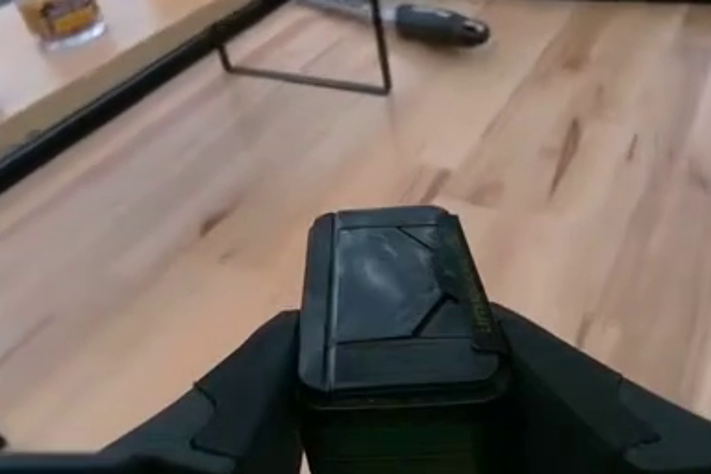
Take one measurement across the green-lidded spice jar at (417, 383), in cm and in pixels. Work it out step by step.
True size ≈ 2.8 cm
Opposite edges: (300, 383), (506, 383)
Size in the image = 506 − 300 = 206 px
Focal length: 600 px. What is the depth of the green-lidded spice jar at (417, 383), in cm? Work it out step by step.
Distance = focal length × true size / size in the image = 600 × 2.8 / 206 = 8.2 cm
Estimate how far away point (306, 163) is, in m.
0.459
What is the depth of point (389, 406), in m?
0.081
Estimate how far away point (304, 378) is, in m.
0.084
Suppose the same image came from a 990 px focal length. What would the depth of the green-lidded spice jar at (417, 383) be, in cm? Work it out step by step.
Distance = focal length × true size / size in the image = 990 × 2.8 / 206 = 13.5 cm
